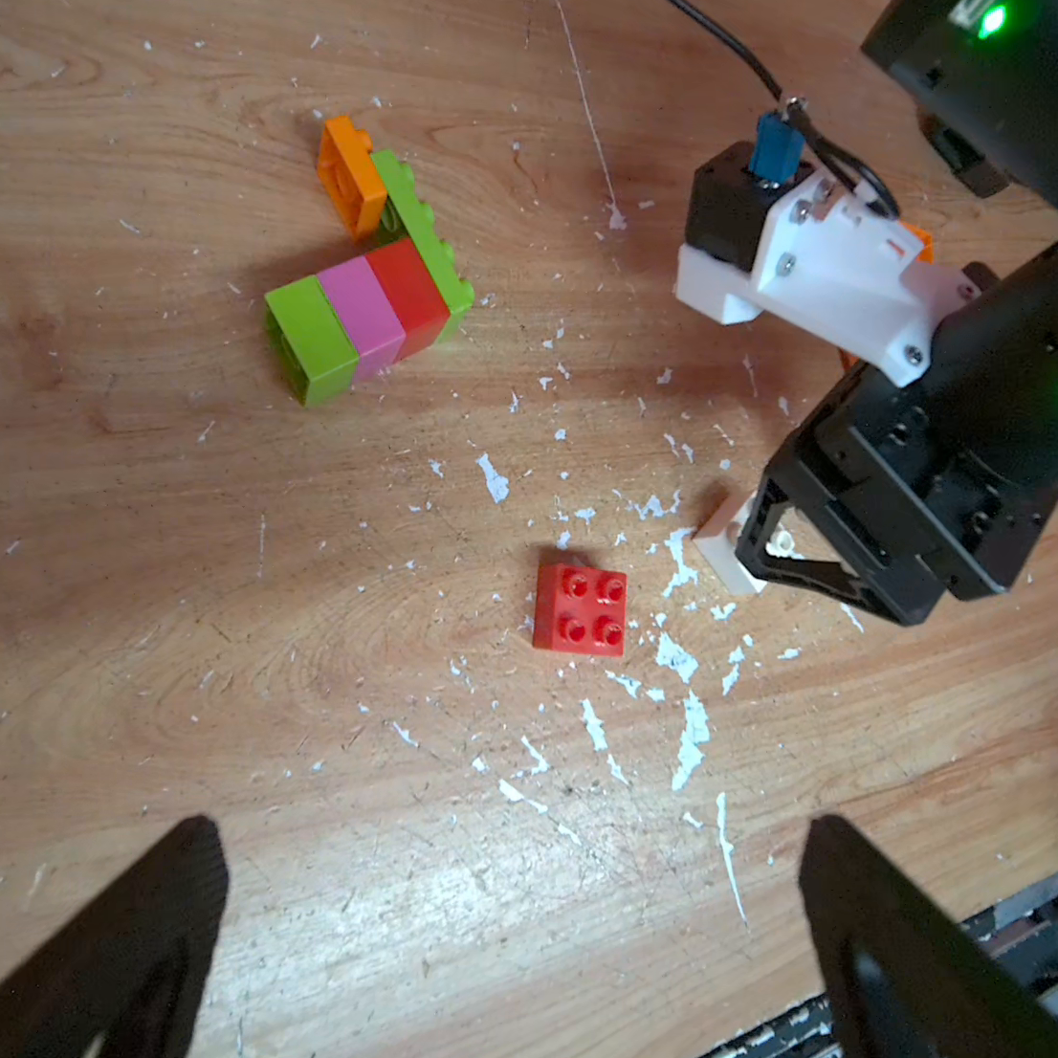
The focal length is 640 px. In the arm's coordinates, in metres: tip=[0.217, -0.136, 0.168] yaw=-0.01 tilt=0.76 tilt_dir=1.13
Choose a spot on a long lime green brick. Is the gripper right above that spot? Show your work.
Long lime green brick: at (407, 212)
Where the gripper would land: (353, 719)
Error right in the image ≈ 0.006 m
Error up in the image ≈ 0.173 m
Image right, in the arm's axes = (cos(yaw), sin(yaw)) = (cos(-0.01), sin(-0.01)) = (1.000, -0.010)
Image up, in the arm's axes = (-sin(yaw), cos(yaw)) = (0.010, 1.000)
Move = error right × image right + error up × image up = 0.006 × (1.000, -0.010) + 0.173 × (0.010, 1.000) = (0.008, 0.173) m
New position = tip + move = (0.217, -0.136) + (0.008, 0.173) = (0.225, 0.037) m
Distance to move = √(0.008² + 0.173²) = 0.173 m
Lined up (within 0.02 m)? 0.173 ≥ 0.02, so no
